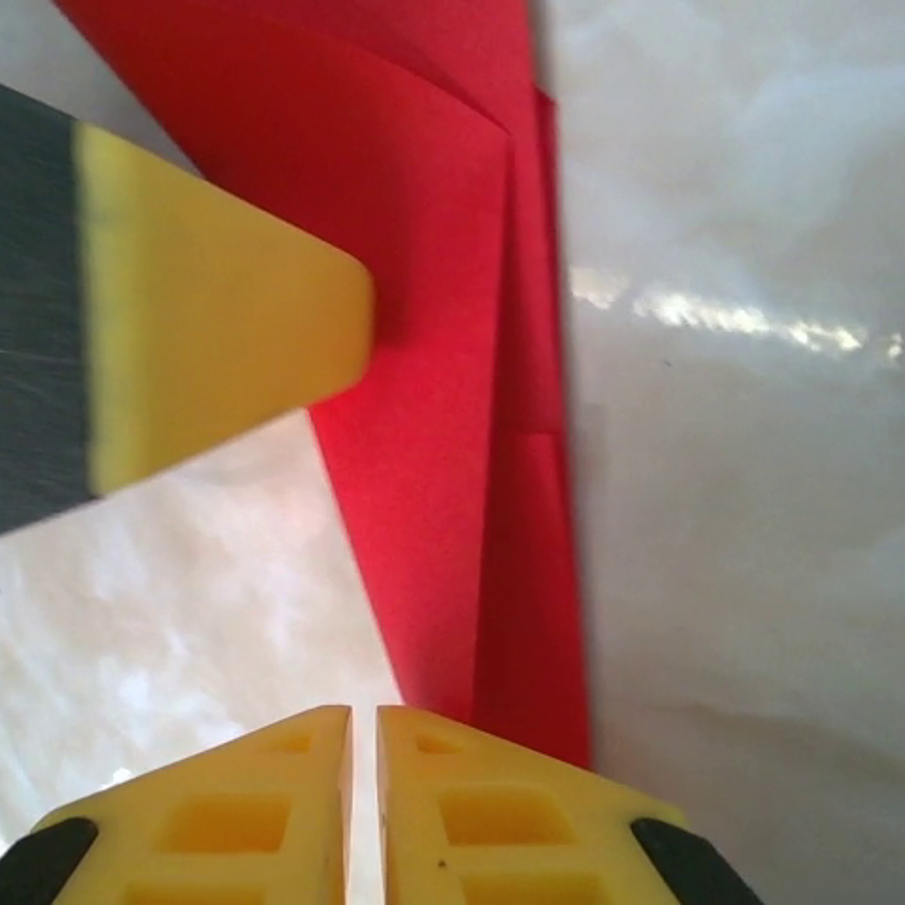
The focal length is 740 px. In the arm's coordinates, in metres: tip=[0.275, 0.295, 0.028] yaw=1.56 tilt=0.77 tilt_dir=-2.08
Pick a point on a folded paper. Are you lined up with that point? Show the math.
Folded paper: at (419, 302)
Spot straight below the gripper: (433, 702)
Offset right in the picture ≈ -0.001 m
Offset up in the picture ≈ 0.055 m
Picture right, in the arm's axes = (cos(yaw), sin(yaw)) = (cos(1.56), sin(1.56)) = (0.011, 1.000)
Picture up, in the arm's axes = (-sin(yaw), cos(yaw)) = (-1.000, 0.011)
Move = offset right × picture right + offset up × picture up = -0.001 × (0.011, 1.000) + 0.055 × (-1.000, 0.011) = (-0.055, 0.000) m
Target = tip + move = (0.275, 0.295) + (-0.055, 0.000) = (0.220, 0.295) m
Length of the move = √((-0.055)² + 0.000²) = 0.055 m
Lined up (within 0.02 m)? 0.055 ≥ 0.02, so no
